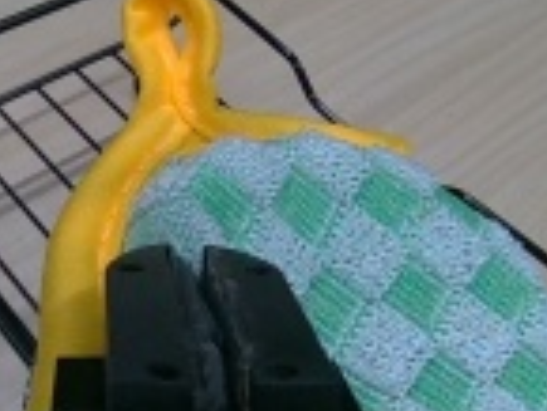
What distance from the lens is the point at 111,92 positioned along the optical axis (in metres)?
0.35

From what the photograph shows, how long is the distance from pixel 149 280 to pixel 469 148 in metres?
0.28

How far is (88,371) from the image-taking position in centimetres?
8.8

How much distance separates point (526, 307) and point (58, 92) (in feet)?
0.80

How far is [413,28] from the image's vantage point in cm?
41.3

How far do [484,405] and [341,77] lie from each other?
25.9 cm

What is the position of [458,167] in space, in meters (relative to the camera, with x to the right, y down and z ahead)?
(0.073, -0.015, 0.358)

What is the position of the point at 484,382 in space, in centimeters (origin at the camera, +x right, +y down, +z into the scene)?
(3.4, 3.0, 14.2)

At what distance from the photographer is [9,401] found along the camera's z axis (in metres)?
0.25

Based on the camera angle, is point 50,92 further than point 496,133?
No

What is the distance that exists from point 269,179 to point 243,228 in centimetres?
1.3

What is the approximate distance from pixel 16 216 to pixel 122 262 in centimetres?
20.5

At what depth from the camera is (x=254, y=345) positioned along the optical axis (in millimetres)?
87

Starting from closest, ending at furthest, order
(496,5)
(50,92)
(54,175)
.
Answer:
1. (54,175)
2. (50,92)
3. (496,5)

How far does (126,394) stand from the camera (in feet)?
0.26

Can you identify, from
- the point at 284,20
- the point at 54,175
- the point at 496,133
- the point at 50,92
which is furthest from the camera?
the point at 284,20

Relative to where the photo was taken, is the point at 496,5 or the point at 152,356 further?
the point at 496,5

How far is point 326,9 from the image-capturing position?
41.2cm

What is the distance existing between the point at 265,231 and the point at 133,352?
0.216 feet

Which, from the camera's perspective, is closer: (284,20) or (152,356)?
(152,356)

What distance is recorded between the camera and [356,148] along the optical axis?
16.6 centimetres

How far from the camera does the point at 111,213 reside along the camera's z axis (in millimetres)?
138

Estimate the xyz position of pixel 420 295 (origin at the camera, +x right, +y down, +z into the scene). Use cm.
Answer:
(2.5, 1.6, 14.9)
